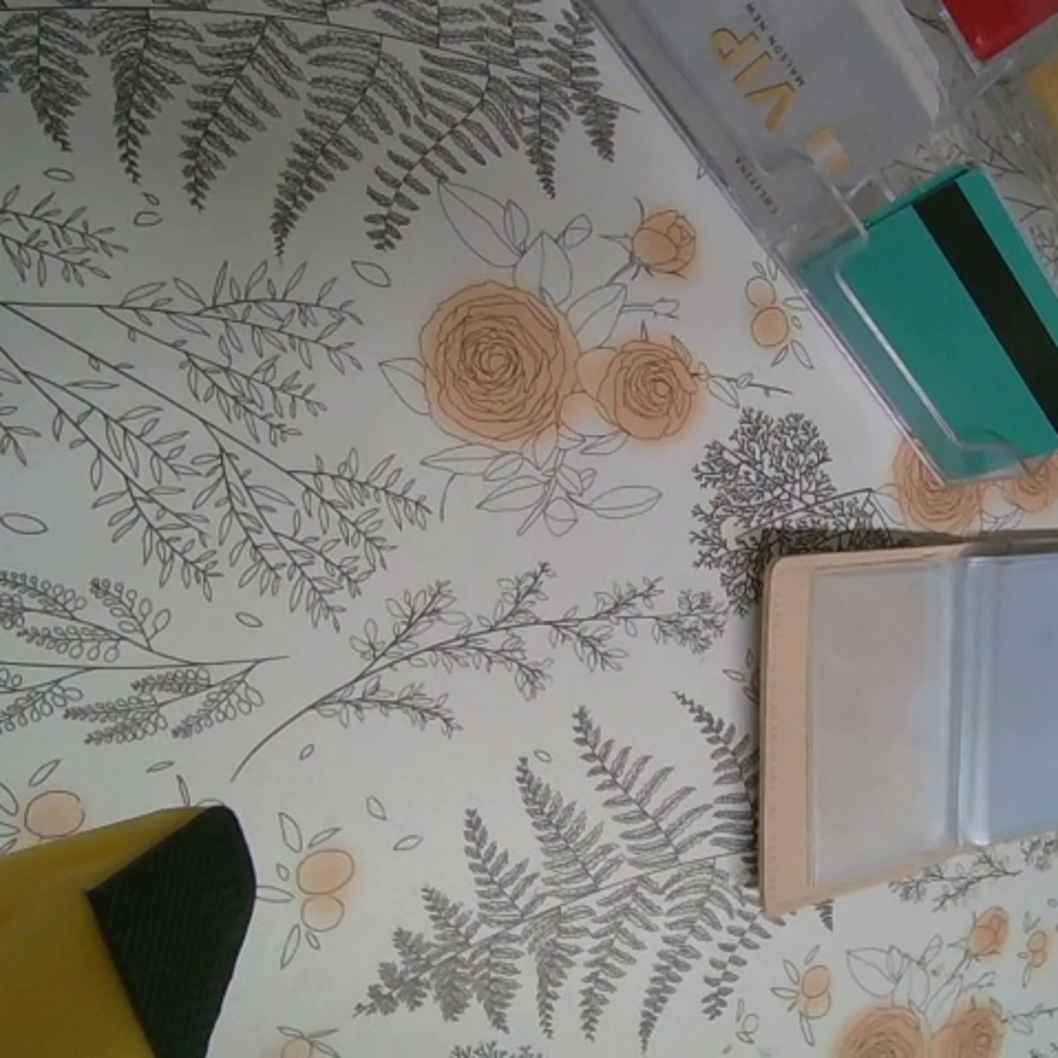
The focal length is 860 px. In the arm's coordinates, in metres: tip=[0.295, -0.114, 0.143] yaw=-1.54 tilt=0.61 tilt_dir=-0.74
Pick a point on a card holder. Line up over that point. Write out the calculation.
Card holder: pixel (961, 716)
Where the gripper would land: (428, 661)
Error right in the image: about 0.164 m
Error up in the image: about -0.032 m
Image right, in the arm's axes = (cos(yaw), sin(yaw)) = (cos(-1.54), sin(-1.54)) = (0.031, -1.000)
Image up, in the arm's axes = (-sin(yaw), cos(yaw)) = (1.000, 0.031)
Move = error right * image right + error up * image up = 0.164 * (0.031, -1.000) + (-0.032) * (1.000, 0.031) = (-0.027, -0.165) m
New position = tip + move = (0.295, -0.114) + (-0.027, -0.165) = (0.268, -0.279) m
Length of the move = sqrt((-0.027)^2 + (-0.165)^2) = 0.167 m
Lined up before the move (within 0.02 m)? 0.167 >= 0.02, so no
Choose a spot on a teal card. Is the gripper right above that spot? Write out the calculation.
Teal card: pixel (972, 330)
Where the gripper would land: (428, 661)
Error right in the image: about 0.139 m
Error up in the image: about 0.083 m
Image right, in the arm's axes = (cos(yaw), sin(yaw)) = (cos(-1.54), sin(-1.54)) = (0.031, -1.000)
Image up, in the arm's axes = (-sin(yaw), cos(yaw)) = (1.000, 0.031)
Move = error right * image right + error up * image up = 0.139 * (0.031, -1.000) + 0.083 * (1.000, 0.031) = (0.087, -0.136) m
New position = tip + move = (0.295, -0.114) + (0.087, -0.136) = (0.382, -0.250) m
Length of the move = sqrt(0.087^2 + (-0.136)^2) = 0.161 m
Lined up (within 0.02 m)? 0.161 >= 0.02, so no
